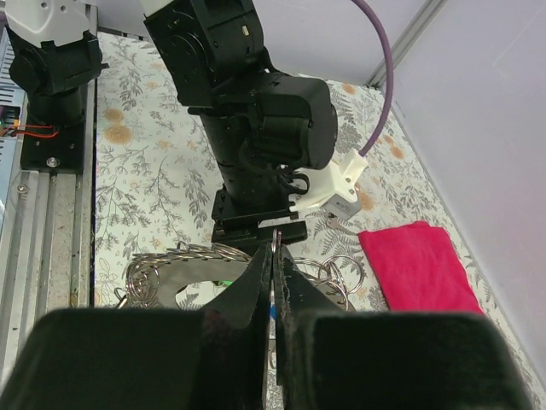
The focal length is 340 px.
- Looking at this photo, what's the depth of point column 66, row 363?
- Roughly 3.1 cm.
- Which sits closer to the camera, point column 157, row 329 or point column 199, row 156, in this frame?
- I'd say point column 157, row 329.
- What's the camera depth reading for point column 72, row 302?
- 37.0 cm from the camera.
